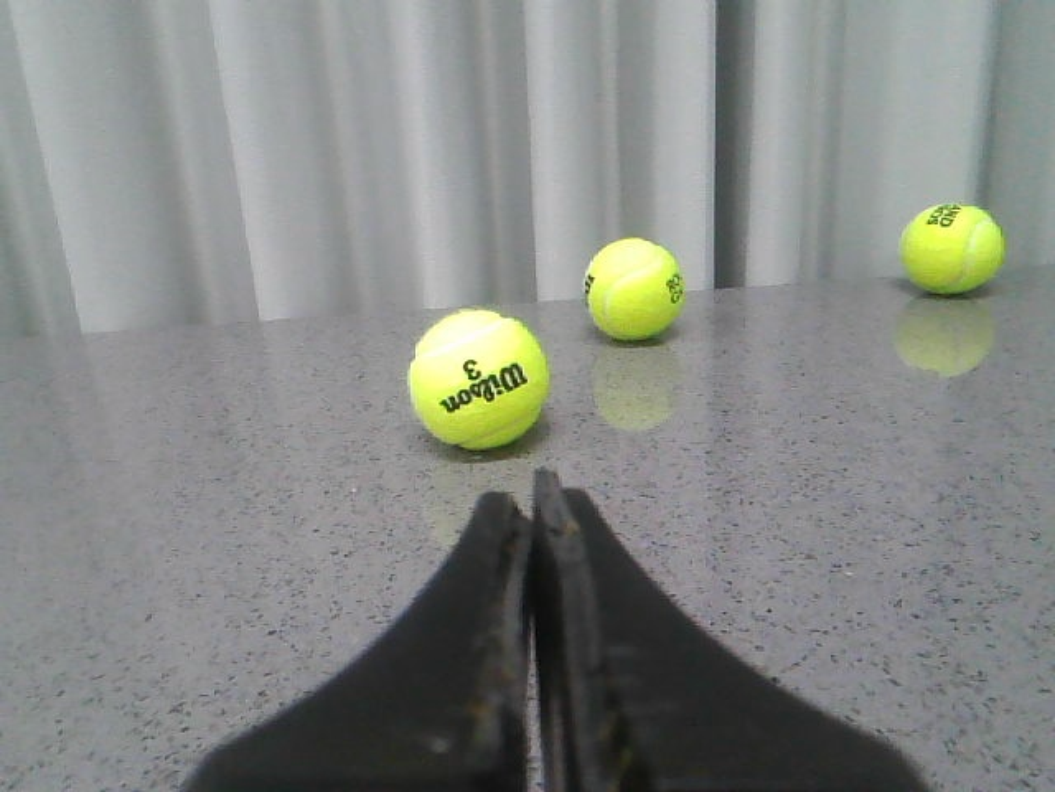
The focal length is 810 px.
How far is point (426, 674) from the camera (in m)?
0.070
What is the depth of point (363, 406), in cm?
46.7
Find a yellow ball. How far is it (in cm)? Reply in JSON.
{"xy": [478, 378], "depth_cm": 36.8}
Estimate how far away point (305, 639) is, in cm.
26.9
